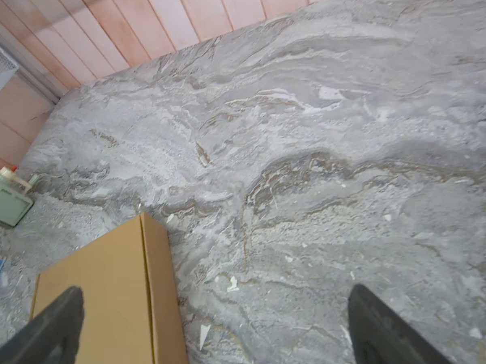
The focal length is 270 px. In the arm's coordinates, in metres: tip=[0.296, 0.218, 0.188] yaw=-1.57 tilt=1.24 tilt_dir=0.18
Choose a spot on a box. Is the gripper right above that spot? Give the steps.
Box: at (132, 357)
Spot straight below the gripper: (313, 357)
Gap right in the picture ≈ -0.135 m
Gap up in the picture ≈ 0.002 m
Picture right, in the arm's axes = (cos(yaw), sin(yaw)) = (cos(-1.57), sin(-1.57)) = (0.001, -1.000)
Picture up, in the arm's axes = (-sin(yaw), cos(yaw)) = (1.000, 0.001)
Move = gap right * picture right + gap up * picture up = -0.135 * (0.001, -1.000) + 0.002 * (1.000, 0.001) = (0.002, 0.135) m
Goal = tip + move = (0.296, 0.218) + (0.002, 0.135) = (0.298, 0.353) m
Length of the move = sqrt(0.002^2 + 0.135^2) = 0.135 m
Lined up (within 0.02 m)? 0.135 >= 0.02, so no
